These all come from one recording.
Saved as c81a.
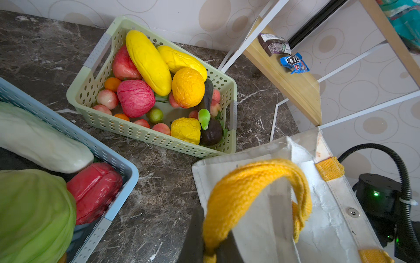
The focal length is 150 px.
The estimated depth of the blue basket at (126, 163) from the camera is 20.8 cm.
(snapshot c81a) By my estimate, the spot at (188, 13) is 41.8 cm from the camera.
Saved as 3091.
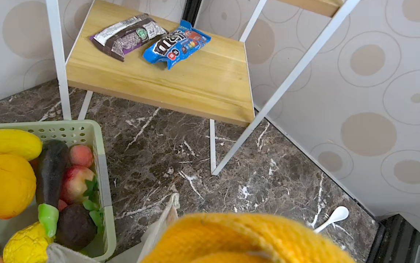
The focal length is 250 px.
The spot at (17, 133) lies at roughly 31.9 cm from the camera.
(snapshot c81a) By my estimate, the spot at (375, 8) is 21.7 cm from the camera.
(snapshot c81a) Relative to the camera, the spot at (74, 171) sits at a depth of 20.1 cm.
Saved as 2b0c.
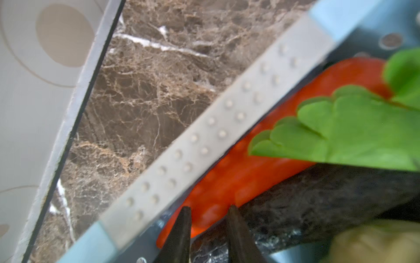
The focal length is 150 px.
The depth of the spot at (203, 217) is 9.1 cm.
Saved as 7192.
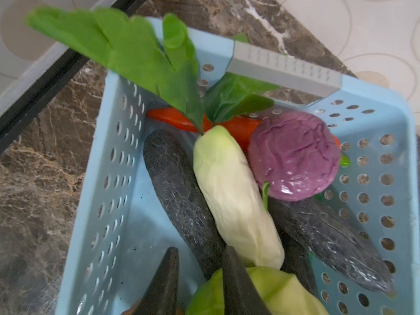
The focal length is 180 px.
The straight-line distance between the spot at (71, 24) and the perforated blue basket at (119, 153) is 6.1 cm.
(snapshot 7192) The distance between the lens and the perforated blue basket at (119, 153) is 10.5 cm.
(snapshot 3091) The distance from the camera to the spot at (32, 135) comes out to 33.2 cm.
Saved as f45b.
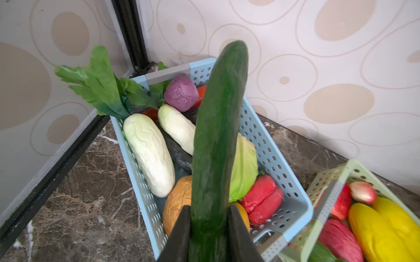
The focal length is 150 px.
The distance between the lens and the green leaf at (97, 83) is 19.2 cm.
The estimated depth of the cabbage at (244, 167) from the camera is 18.2 cm.
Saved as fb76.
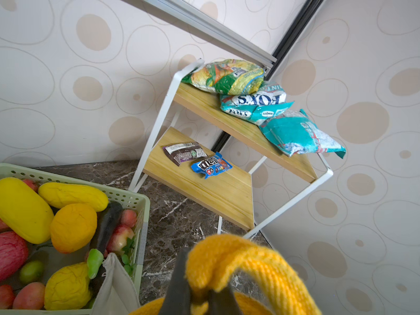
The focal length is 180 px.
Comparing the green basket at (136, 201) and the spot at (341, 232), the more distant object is the spot at (341, 232).
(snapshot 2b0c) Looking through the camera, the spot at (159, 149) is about 12.8 cm away.
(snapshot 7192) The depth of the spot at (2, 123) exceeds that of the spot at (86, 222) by 10.0 cm.
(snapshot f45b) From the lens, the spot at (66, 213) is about 22.2 cm away.
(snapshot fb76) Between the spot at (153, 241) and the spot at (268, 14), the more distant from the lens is the spot at (268, 14).
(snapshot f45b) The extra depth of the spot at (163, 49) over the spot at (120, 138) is 14.3 cm.
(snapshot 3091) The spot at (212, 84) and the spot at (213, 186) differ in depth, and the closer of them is the spot at (212, 84).
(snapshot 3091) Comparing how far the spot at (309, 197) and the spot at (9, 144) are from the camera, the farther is the spot at (309, 197).
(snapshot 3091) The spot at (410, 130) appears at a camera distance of 55.9 cm.
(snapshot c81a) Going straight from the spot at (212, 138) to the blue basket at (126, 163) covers 17.1 cm.
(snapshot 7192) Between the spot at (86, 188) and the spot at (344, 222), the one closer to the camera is the spot at (86, 188).
